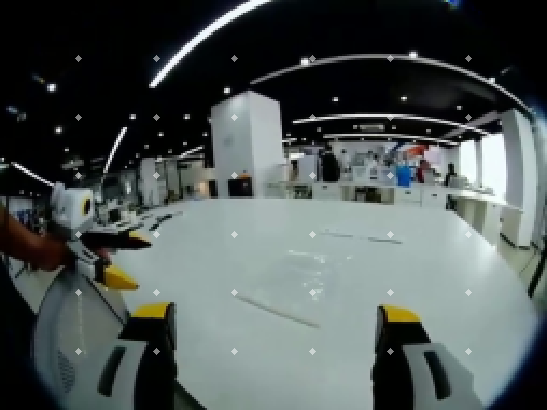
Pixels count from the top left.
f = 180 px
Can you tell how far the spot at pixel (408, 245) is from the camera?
roughly 0.44 meters
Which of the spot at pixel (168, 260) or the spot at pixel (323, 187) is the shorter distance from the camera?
the spot at pixel (168, 260)
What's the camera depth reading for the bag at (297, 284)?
roughly 0.35 meters
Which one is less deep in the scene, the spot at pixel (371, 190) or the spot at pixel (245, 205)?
the spot at pixel (245, 205)
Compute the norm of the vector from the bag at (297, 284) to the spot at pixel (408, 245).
roughly 0.38 meters
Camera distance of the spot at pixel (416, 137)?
roughly 4.42 meters
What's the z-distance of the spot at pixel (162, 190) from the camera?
roughly 5.28 meters
